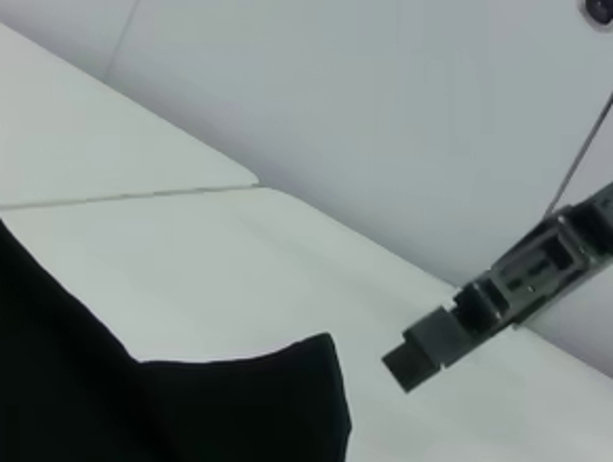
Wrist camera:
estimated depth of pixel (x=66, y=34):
101.3 cm.
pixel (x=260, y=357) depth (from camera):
57.7 cm.
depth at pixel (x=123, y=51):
99.6 cm.
